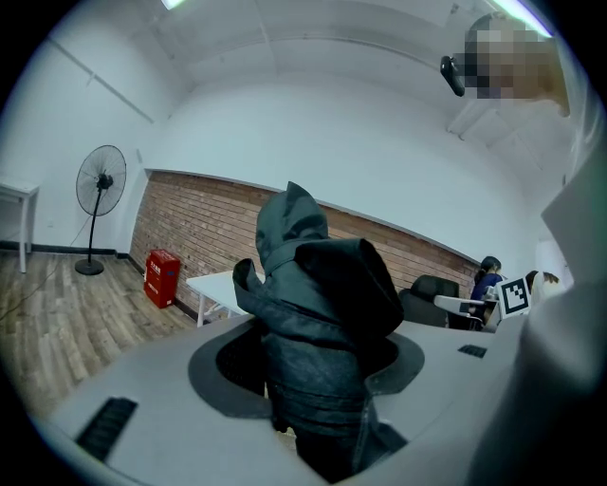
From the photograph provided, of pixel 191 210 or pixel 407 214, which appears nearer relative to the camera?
pixel 407 214

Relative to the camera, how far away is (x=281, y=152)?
3.407 feet

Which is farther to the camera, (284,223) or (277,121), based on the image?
(277,121)

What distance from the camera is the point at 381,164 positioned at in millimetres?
956

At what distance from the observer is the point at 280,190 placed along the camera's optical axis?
1034 millimetres

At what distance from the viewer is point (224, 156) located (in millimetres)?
1088

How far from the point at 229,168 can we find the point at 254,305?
4.402 ft

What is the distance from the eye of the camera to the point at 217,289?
1.957 feet

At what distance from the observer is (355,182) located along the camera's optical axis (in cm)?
96.8

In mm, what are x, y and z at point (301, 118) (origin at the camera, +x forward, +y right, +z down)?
(1052, -33, -1117)

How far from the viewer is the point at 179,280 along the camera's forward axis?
45.85 inches

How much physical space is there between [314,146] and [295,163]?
217mm

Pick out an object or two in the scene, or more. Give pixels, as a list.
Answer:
- bundled umbrella (318, 324)

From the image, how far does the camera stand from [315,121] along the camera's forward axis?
1.037 meters

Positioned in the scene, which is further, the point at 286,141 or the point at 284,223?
the point at 286,141

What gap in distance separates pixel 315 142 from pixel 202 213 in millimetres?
1206

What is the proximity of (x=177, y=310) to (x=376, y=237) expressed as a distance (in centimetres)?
203.6

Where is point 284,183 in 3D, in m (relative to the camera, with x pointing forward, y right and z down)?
(1.012, -0.154, -0.434)
